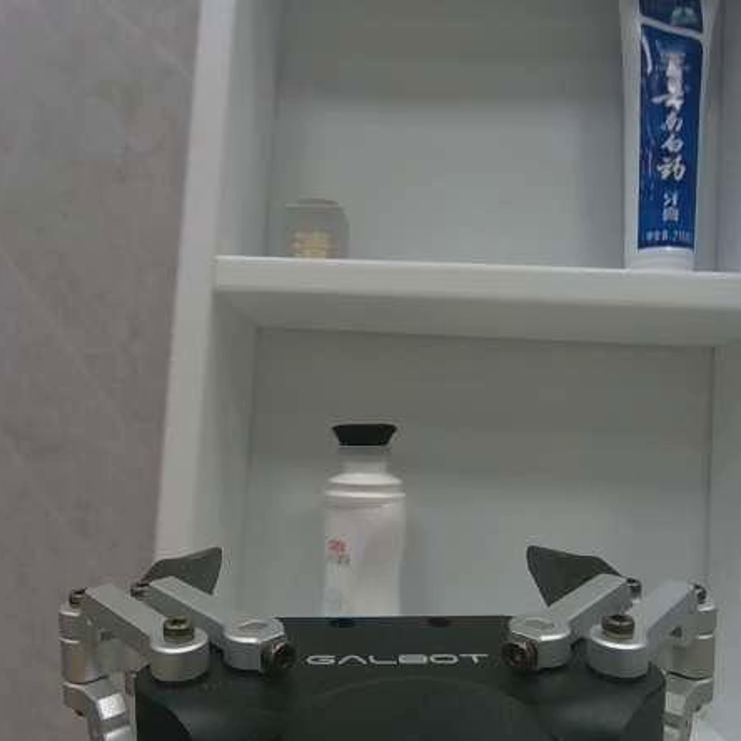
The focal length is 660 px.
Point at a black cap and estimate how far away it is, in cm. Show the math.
Location: (364, 434)
Edges: (336, 435), (393, 435)
Span in the image = 393 − 336 = 57 px
True span ≈ 2.9 cm
Distance = focal length × true span ÷ span in the image = 660 × 2.9 ÷ 57 = 33.6 cm
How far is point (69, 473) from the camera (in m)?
0.416
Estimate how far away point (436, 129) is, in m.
0.388
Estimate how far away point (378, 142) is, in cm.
39.3
